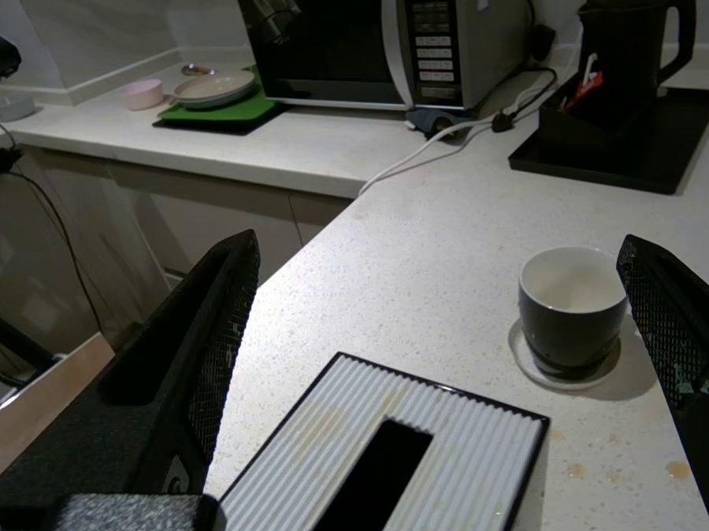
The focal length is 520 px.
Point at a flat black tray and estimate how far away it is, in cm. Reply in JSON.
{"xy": [673, 142], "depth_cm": 77.9}
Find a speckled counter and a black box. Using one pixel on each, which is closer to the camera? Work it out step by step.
Speckled counter: pixel (443, 245), depth ≈ 66.1 cm
Black box: pixel (405, 465), depth ≈ 25.6 cm
Compare the depths: 25.6 < 66.1
Closer: black box
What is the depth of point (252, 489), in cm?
25.3
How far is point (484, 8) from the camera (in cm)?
89.8
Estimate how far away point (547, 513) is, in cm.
37.8
